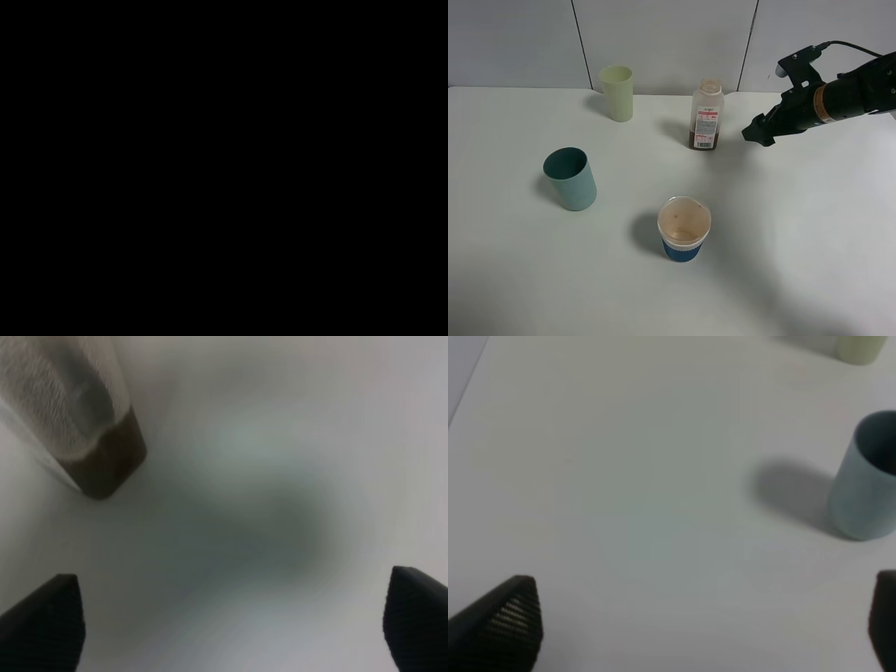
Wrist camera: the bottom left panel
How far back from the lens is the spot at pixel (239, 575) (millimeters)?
Approximately 193 millimeters.
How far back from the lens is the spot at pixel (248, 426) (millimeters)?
Approximately 219 millimeters.
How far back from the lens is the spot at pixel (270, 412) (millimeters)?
Approximately 222 millimeters.
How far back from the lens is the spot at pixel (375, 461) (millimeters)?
Approximately 214 millimeters.
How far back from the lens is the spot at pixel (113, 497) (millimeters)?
Approximately 205 millimeters.
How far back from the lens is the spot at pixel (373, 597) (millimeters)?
Approximately 191 millimeters.
